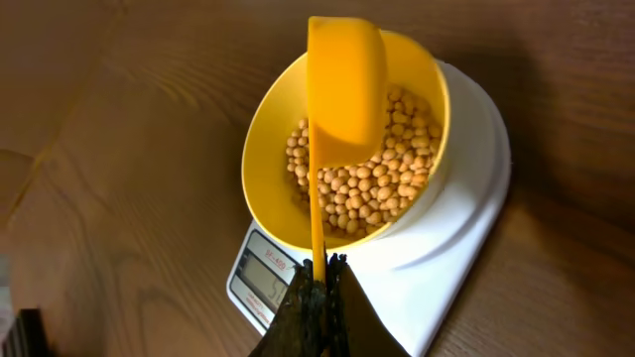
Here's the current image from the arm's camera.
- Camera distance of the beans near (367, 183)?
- 18.1 centimetres
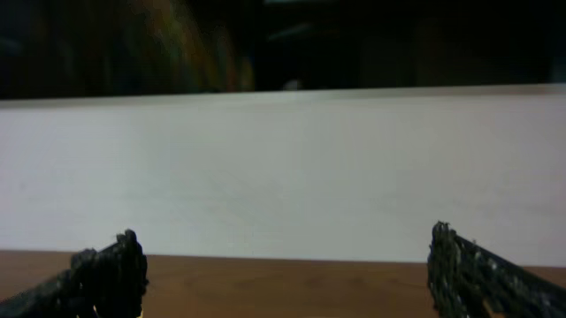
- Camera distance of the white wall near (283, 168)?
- 63.4 centimetres
